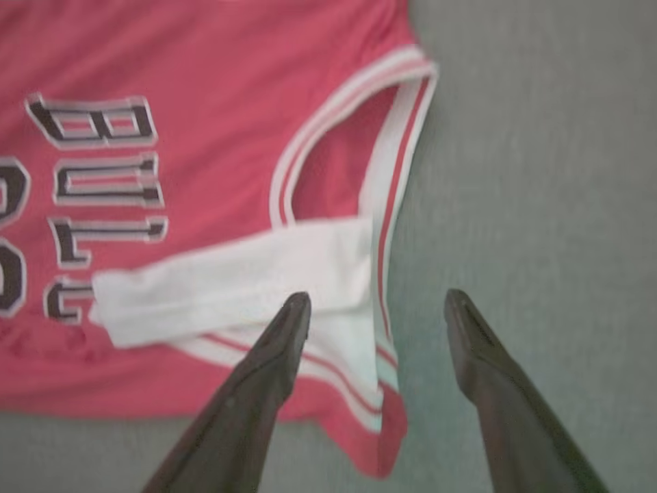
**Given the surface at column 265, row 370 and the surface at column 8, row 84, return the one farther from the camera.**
the surface at column 8, row 84

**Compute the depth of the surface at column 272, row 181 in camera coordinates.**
18.3 centimetres

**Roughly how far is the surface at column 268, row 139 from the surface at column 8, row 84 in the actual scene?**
16.7 centimetres

